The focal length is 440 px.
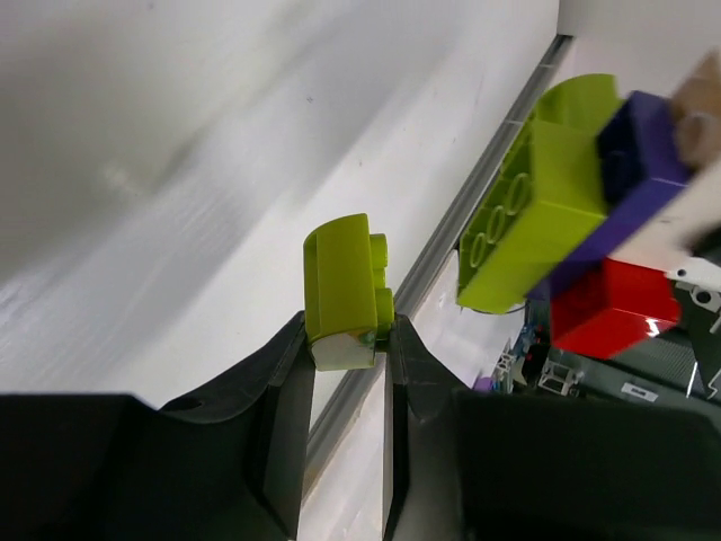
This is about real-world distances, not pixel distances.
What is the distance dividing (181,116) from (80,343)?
3.56 inches

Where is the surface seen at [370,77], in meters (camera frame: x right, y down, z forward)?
(0.005, -0.113, 0.252)

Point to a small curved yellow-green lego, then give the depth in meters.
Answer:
(343, 287), 0.113 meters

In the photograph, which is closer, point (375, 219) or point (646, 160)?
point (646, 160)

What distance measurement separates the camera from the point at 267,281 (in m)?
0.233

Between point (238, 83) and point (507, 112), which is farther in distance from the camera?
point (507, 112)

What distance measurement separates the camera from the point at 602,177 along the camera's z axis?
0.116 metres

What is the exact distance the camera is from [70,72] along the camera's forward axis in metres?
0.130

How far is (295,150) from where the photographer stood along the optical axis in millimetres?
220

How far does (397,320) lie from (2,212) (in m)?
0.119

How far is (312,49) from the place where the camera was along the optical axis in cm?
20.8

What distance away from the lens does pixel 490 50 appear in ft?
1.263

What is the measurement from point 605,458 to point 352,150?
0.245 metres

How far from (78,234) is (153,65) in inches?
2.46

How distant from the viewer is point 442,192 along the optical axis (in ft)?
1.287

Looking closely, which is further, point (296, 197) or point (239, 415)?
point (296, 197)

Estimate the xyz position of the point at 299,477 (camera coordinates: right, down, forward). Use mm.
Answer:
(-16, 53, 116)

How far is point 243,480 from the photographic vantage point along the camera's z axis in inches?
2.60
